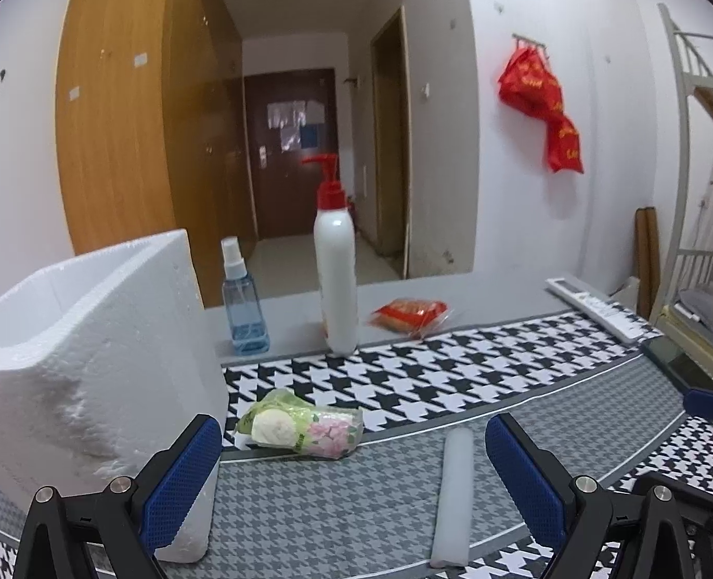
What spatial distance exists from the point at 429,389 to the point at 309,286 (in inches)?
85.48

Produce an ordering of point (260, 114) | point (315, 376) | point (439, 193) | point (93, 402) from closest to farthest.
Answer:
point (93, 402)
point (315, 376)
point (439, 193)
point (260, 114)

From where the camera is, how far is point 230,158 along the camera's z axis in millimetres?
2414

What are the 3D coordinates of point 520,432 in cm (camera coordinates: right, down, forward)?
(5.3, 4.5, 8.6)

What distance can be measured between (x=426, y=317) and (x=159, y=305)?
0.275 m

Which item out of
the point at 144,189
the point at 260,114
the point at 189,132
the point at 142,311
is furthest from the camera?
the point at 260,114

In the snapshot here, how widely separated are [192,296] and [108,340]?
114 mm

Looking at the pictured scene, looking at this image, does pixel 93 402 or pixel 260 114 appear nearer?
pixel 93 402

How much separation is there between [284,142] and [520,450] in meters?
3.841

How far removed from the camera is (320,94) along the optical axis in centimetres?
322.2

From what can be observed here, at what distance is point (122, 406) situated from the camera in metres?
0.102

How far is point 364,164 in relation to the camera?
310.7 cm

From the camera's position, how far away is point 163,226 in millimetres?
1155

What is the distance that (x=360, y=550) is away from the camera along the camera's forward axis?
0.469ft

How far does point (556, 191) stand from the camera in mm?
1315

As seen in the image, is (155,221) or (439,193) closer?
(155,221)

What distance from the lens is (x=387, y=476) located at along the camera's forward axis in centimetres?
19.5

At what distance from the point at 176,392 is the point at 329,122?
381.7 cm

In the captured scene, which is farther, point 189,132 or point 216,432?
point 189,132

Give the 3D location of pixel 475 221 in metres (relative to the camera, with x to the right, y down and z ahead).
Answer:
(0.523, -0.310, 1.328)

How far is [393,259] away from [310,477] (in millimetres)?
2694

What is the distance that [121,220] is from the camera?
3.582 ft

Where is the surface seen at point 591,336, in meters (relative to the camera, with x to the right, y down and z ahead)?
(0.311, 0.052, 0.337)
